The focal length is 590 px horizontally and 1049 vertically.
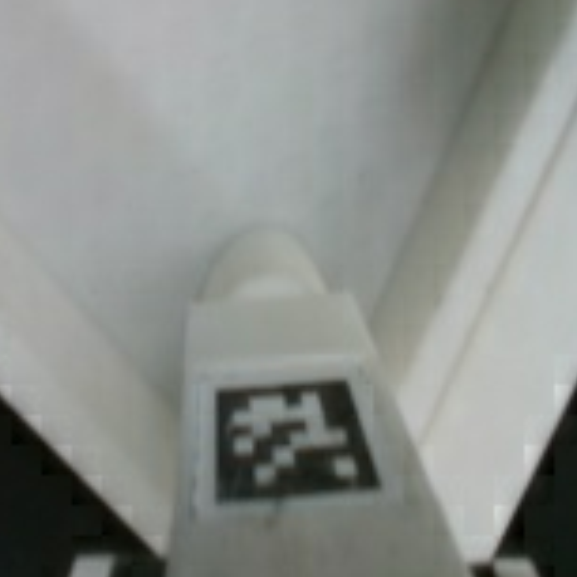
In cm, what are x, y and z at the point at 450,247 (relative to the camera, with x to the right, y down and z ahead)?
(3.2, -0.5, 12.1)

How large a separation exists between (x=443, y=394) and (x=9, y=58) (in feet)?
0.325

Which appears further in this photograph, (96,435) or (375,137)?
(375,137)

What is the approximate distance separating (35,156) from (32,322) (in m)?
0.025

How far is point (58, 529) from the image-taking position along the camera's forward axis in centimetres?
14.5

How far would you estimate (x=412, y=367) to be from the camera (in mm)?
118

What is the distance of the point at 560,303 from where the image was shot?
0.389ft

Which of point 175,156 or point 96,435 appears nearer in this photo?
point 96,435

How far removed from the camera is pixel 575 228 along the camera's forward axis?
0.383 ft

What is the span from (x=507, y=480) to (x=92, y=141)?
0.097m

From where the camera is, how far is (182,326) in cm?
13.9

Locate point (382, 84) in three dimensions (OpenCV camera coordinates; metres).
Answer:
(0.021, -0.026, 0.136)

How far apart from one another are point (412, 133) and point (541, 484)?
62 mm

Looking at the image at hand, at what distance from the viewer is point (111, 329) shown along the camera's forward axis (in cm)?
13.7

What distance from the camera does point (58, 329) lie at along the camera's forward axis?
0.123 meters

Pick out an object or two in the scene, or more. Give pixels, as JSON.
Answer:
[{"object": "leg", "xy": [292, 439]}]

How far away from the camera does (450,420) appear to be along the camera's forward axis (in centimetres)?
12.0
